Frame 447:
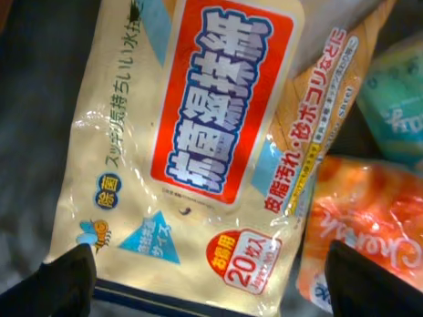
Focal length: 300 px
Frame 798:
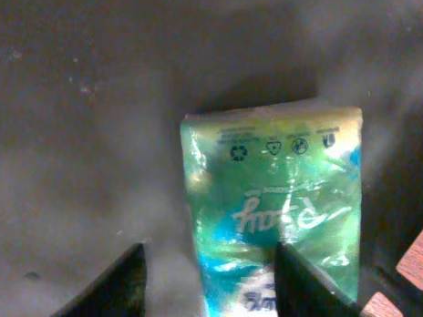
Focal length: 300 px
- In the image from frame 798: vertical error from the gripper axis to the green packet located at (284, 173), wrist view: up by 3.0 centimetres
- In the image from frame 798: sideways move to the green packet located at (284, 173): right by 2.2 centimetres
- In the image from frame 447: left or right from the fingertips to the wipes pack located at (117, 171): left
